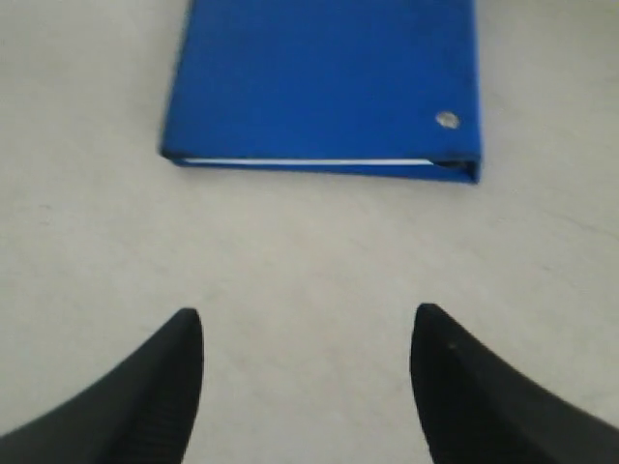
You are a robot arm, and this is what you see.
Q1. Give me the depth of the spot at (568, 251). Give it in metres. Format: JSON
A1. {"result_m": 0.197}

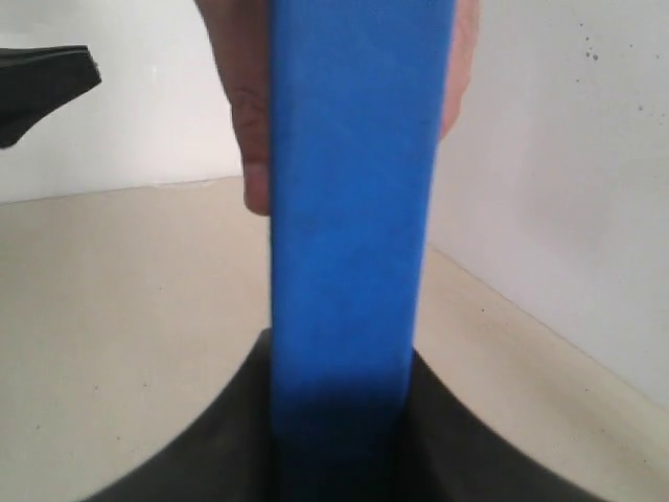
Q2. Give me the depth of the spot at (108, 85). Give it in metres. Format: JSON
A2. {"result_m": 0.742}

